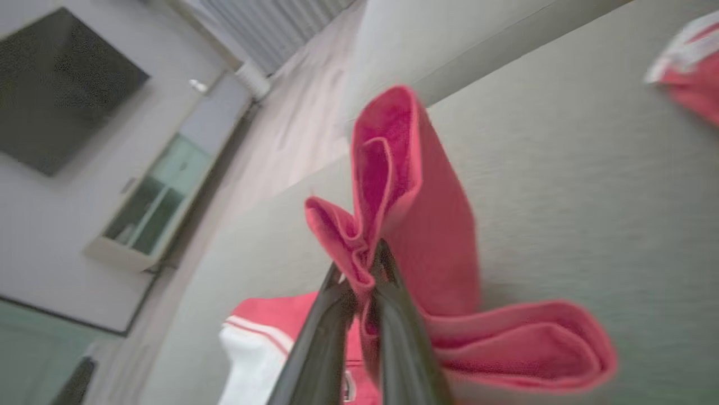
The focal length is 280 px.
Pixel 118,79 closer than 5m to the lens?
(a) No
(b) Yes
(b) Yes
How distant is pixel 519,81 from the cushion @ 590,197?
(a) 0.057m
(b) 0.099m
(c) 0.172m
(c) 0.172m
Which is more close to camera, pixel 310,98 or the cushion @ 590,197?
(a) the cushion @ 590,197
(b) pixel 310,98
(a) the cushion @ 590,197
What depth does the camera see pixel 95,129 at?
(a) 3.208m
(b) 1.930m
(b) 1.930m
